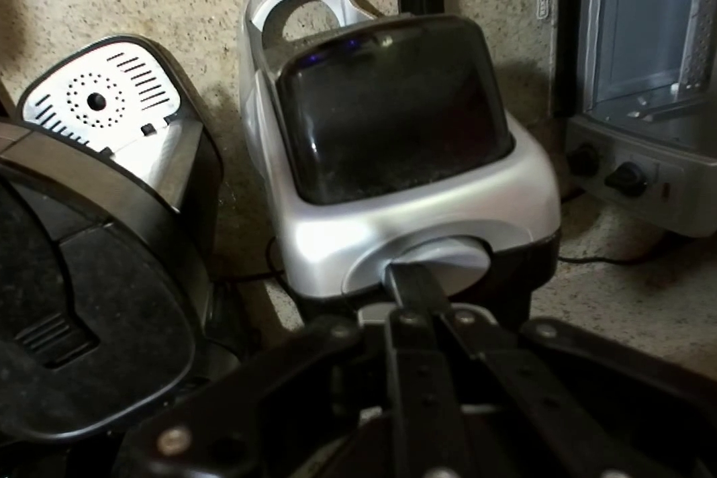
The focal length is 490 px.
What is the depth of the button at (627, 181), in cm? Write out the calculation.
Actual size ≈ 3.5 cm
Edges: (616, 168), (639, 195)
Apparent size = √((639 - 616)² + (195 - 168)²) = 35 px
Distance = focal length · actual size / apparent size = 490 · 3.5 / 35 = 49.0 cm
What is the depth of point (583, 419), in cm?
8.4
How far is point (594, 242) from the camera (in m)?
0.71
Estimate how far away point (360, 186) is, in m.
0.18
